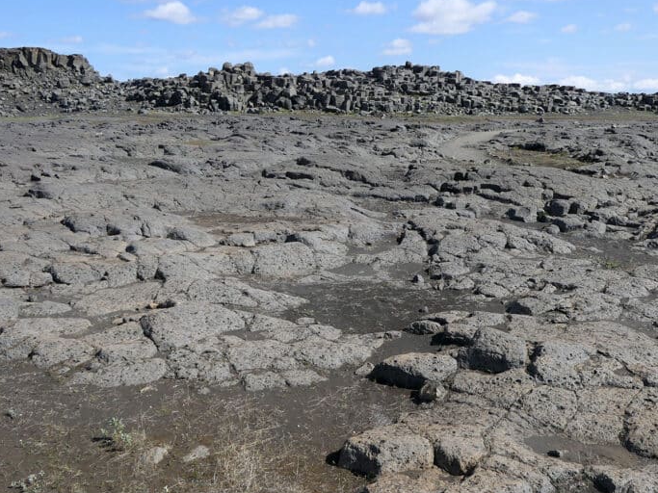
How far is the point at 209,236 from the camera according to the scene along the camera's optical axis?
32.1 feet

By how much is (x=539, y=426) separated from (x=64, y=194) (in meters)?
9.97

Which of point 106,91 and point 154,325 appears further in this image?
point 106,91

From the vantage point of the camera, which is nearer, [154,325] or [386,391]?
[386,391]

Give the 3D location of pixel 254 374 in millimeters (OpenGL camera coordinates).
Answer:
(-677, -1176, -5712)

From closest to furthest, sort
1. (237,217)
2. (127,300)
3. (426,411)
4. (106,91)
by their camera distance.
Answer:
(426,411), (127,300), (237,217), (106,91)

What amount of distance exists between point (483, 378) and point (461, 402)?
439mm

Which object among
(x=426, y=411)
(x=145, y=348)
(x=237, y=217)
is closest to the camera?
(x=426, y=411)

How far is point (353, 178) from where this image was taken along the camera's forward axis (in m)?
15.8

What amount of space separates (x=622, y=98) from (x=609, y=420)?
66744mm

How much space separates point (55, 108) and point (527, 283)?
46358 millimetres

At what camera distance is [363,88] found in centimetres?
5789

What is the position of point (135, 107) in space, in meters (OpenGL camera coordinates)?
(-14.43, 10.40, -47.52)

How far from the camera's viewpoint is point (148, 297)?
7.44 m

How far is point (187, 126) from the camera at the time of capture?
28967mm

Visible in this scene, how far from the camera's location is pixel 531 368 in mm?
5443

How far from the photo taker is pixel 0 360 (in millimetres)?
5965

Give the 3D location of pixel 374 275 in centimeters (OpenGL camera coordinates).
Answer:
(65, -42, -876)

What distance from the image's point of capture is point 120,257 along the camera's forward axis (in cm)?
862

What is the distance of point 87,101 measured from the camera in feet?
160

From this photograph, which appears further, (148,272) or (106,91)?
(106,91)

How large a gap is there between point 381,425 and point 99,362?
2753 millimetres

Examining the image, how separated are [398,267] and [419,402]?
13.4 ft
